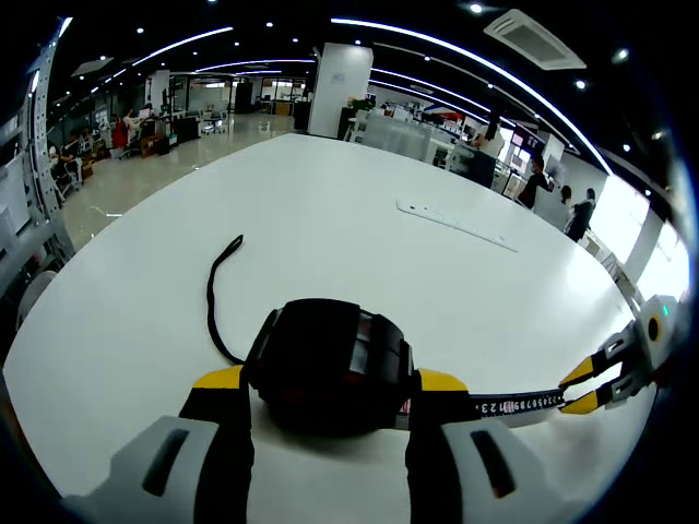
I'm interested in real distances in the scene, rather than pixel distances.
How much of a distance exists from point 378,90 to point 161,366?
676.8cm

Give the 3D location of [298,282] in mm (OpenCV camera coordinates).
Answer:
(-41, 15, 223)

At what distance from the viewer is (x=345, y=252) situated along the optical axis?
0.274 metres

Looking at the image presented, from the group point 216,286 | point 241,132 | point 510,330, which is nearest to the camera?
point 216,286

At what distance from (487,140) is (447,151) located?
0.705m

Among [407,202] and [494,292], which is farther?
[407,202]

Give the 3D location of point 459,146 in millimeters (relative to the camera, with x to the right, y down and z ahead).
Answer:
(1549, -1559, 2416)

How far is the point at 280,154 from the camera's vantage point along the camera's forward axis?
0.567 m

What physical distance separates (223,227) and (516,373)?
38.9 centimetres

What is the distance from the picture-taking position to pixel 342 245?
28.4 cm

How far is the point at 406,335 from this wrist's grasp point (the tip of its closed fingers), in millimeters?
99

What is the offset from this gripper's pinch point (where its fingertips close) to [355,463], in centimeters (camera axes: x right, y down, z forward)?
(0.6, 6.8, -0.8)

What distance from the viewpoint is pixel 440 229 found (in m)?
0.380

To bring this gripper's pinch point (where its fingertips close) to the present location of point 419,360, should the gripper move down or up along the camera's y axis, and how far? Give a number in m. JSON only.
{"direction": "down", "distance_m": 0.022}

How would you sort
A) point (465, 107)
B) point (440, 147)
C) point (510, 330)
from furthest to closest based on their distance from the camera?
point (465, 107) > point (440, 147) > point (510, 330)

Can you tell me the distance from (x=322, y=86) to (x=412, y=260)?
5.313 meters

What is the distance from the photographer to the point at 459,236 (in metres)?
0.380

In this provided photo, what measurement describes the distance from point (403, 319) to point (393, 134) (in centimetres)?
147.6

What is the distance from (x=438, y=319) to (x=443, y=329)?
0.50 inches

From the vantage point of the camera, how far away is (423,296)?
0.239 m

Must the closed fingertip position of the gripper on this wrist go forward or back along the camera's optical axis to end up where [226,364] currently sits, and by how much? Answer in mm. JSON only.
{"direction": "forward", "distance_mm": 29}

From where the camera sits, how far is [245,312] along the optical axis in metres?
0.184

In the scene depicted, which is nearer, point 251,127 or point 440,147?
point 440,147

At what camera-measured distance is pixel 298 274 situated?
9.10 inches

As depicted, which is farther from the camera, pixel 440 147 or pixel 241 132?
pixel 241 132

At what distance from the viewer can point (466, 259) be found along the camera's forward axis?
322 mm

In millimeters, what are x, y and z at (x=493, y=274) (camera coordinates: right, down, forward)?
(241, 13, 306)
